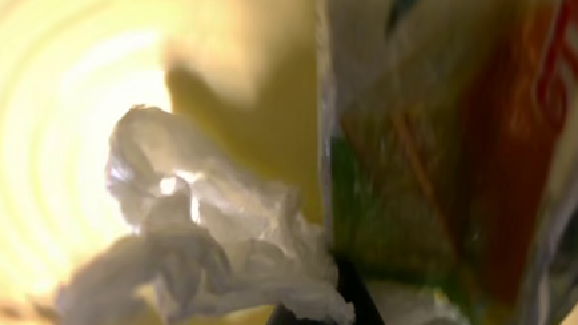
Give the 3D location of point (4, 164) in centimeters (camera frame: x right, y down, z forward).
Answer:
(-5.7, 0.0, 9.1)

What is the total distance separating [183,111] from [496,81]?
59mm

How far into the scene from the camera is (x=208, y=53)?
77 mm

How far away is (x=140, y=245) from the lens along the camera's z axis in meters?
0.097

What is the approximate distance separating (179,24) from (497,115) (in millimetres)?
60

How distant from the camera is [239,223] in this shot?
0.092 metres

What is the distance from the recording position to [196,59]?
0.255 feet

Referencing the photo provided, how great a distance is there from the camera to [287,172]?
0.090 metres

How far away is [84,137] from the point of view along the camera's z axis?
0.087m

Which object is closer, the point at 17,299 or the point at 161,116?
the point at 161,116

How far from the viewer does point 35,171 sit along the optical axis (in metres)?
0.091

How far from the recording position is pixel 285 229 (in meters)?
0.090

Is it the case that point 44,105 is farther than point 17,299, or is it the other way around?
point 17,299

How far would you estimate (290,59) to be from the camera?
77 mm

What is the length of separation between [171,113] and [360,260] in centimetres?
4.9

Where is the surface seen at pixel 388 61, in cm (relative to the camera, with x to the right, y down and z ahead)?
(1.8, -1.8, 7.4)

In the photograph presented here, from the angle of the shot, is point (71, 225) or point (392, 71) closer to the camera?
point (392, 71)

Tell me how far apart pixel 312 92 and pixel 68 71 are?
4.4cm

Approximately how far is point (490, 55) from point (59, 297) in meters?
0.112

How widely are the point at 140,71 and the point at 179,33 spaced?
1.0cm

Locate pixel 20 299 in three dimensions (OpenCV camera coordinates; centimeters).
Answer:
(-6.6, 3.3, 11.3)
